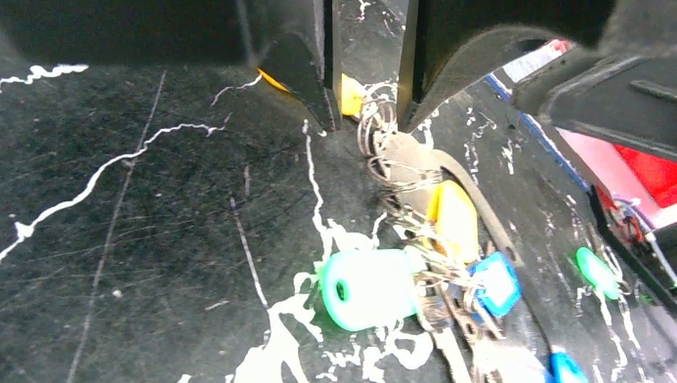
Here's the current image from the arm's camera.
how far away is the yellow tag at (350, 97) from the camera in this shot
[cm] That's 18 cm.
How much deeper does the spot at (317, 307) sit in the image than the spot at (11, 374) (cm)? 5 cm.
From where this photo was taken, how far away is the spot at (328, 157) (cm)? Roughly 15 cm from the viewpoint.
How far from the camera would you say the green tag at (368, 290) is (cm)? It's about 13 cm away.
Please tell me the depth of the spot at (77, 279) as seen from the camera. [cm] Estimated at 8 cm.
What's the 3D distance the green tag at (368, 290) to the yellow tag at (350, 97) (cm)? About 9 cm, straight-line.
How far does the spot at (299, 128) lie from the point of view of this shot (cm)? Close to 15 cm.
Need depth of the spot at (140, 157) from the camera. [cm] The depth is 10 cm.
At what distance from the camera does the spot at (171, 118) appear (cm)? Depth: 12 cm.
